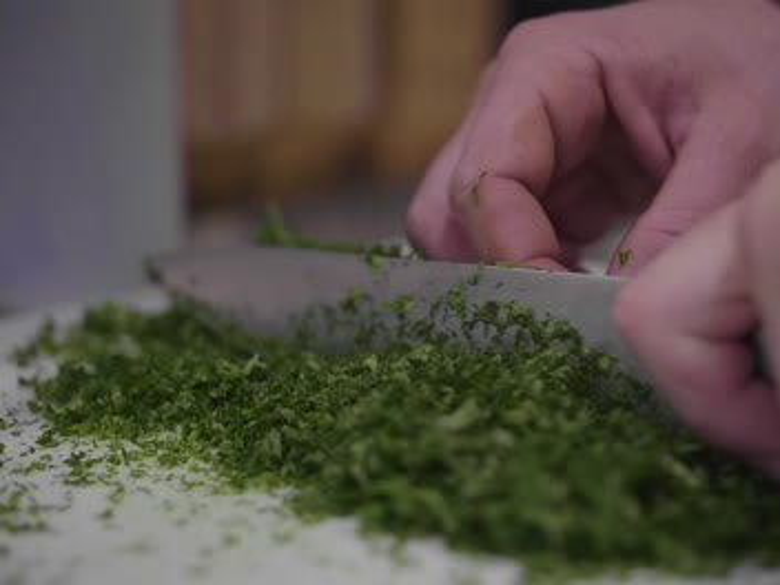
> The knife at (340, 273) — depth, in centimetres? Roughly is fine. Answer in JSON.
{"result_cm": 51}
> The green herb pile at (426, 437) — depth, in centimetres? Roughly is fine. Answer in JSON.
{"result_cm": 36}
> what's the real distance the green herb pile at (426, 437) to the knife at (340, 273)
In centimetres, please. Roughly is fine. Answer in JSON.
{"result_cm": 17}
